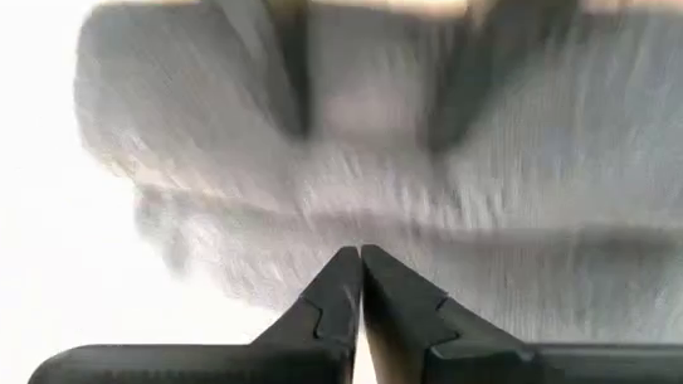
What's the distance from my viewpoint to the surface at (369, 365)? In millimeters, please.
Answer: 160
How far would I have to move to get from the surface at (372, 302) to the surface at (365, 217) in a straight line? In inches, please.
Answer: 2.9
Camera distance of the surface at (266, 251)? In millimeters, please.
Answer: 169
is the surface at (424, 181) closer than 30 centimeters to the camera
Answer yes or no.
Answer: Yes.
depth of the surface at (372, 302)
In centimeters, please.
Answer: 8.9
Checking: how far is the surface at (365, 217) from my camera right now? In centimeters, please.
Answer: 16.0
